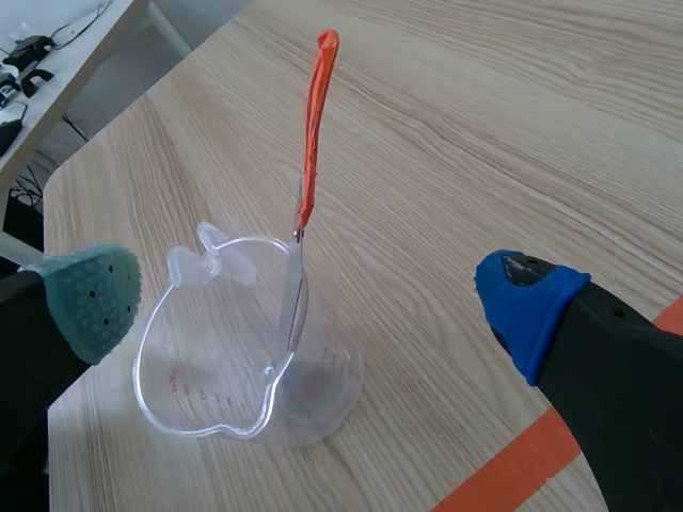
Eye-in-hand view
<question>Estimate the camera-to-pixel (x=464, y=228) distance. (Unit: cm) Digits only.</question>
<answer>26.4</answer>
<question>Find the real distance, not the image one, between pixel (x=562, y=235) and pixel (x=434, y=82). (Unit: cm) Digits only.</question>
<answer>18.4</answer>
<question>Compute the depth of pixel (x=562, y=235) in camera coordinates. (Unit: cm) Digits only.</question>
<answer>23.4</answer>
